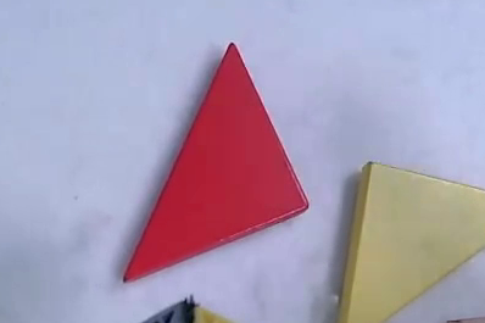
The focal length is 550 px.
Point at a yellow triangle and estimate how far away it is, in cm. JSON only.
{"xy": [407, 240], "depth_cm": 18.7}
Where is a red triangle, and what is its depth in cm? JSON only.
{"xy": [219, 173], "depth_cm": 18.4}
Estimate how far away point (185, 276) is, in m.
0.18
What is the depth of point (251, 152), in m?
0.19
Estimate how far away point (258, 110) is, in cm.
19.1
